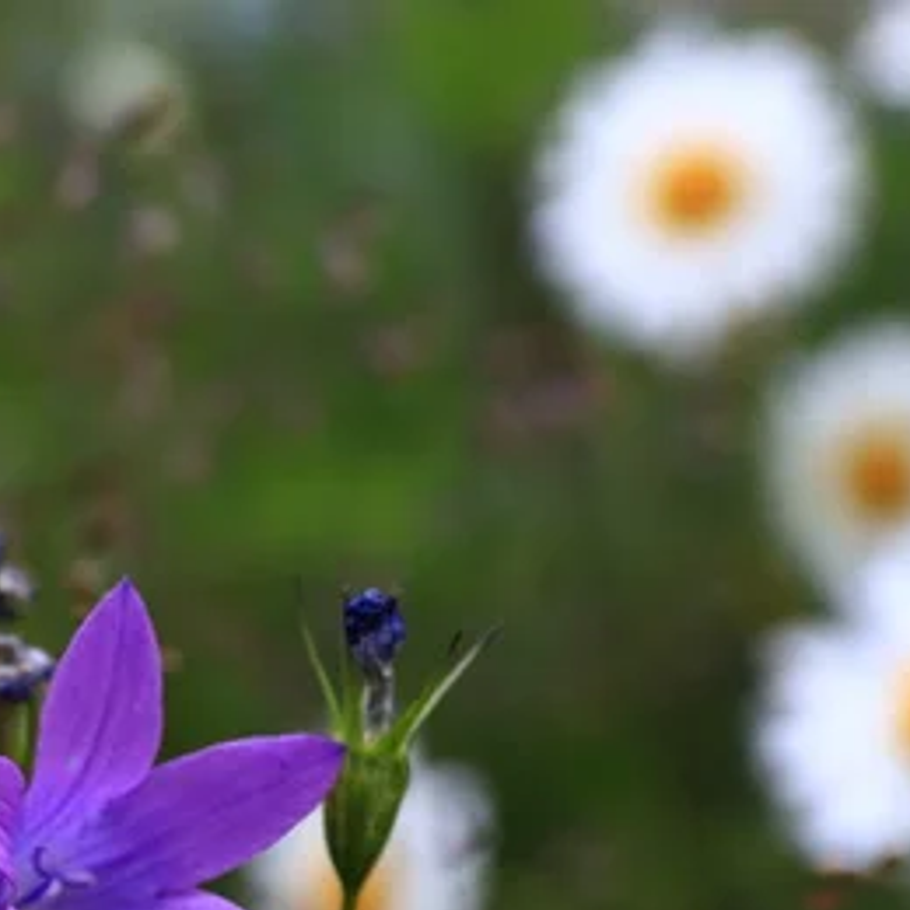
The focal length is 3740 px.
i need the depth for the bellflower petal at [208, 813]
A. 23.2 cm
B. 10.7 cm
A
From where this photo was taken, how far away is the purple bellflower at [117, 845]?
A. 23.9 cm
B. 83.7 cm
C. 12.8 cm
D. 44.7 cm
A
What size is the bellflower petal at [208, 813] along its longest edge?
1.9 cm
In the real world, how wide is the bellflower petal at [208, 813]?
0.7 cm
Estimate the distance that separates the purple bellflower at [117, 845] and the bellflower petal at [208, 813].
0.9 cm
